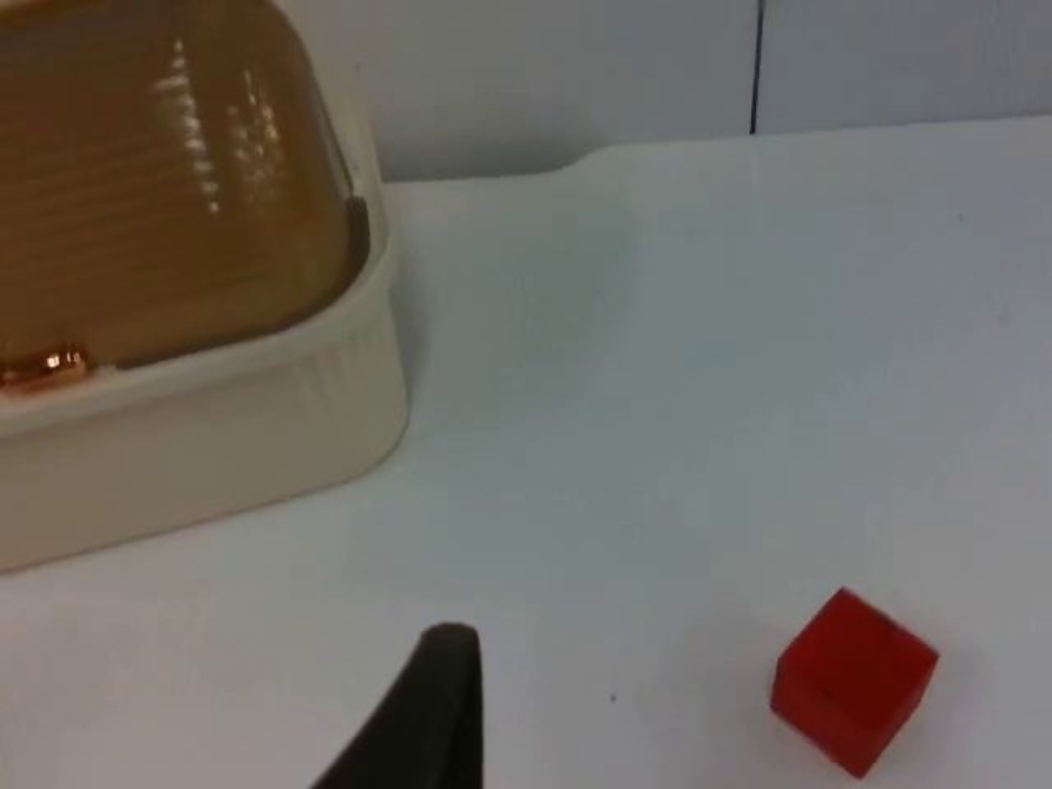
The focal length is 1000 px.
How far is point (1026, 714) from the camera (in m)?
0.460
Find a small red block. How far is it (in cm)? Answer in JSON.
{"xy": [853, 681], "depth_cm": 43.1}
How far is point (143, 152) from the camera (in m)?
0.475
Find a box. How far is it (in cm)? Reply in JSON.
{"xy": [198, 446], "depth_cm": 52.7}
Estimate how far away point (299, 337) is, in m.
0.483
